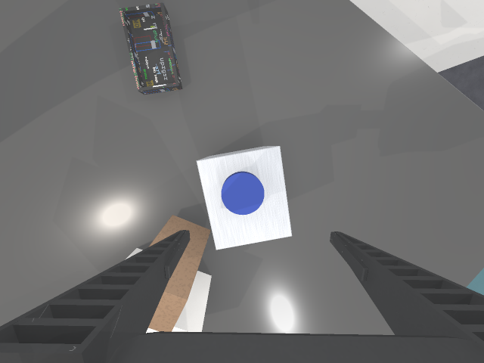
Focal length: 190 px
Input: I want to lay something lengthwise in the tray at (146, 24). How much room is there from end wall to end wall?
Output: around 6.5 cm
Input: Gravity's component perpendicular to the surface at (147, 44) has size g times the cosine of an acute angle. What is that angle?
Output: around 0°
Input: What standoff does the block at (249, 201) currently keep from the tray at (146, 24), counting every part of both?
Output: around 7.4 cm
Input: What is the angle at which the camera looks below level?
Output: around 79°
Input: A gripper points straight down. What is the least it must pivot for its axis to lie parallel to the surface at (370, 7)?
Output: around 0°
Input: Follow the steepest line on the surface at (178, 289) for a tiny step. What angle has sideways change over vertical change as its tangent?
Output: around 12°
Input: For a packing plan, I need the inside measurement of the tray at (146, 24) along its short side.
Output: around 3.5 cm
